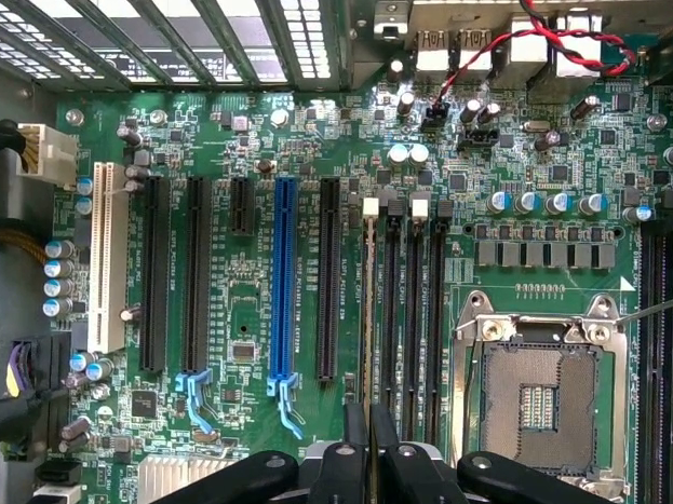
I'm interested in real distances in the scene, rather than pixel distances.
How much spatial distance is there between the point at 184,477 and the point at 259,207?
130 mm

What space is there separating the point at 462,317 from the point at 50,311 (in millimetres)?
192

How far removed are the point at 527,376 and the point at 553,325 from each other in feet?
0.085

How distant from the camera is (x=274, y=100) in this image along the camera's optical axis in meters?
0.203

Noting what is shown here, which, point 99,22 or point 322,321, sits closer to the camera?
point 99,22

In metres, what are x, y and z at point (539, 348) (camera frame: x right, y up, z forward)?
(0.092, -0.044, 0.191)

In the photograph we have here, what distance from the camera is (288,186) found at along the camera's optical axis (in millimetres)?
196

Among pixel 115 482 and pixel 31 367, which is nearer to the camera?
pixel 31 367

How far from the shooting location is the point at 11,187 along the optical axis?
7.54 inches

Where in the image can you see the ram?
(368, 317)

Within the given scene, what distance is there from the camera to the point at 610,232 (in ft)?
0.628

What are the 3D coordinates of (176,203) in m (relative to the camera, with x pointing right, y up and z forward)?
(-0.077, 0.023, 0.203)

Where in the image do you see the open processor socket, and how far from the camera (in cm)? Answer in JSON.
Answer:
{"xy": [536, 398], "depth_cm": 19.0}

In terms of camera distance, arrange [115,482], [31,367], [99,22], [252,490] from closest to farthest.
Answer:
[252,490], [99,22], [31,367], [115,482]

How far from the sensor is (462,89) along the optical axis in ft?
0.648

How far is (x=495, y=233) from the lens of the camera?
19.5 centimetres

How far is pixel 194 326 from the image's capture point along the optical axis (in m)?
0.199

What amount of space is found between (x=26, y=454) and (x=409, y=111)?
0.226 meters

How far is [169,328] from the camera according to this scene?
0.201m
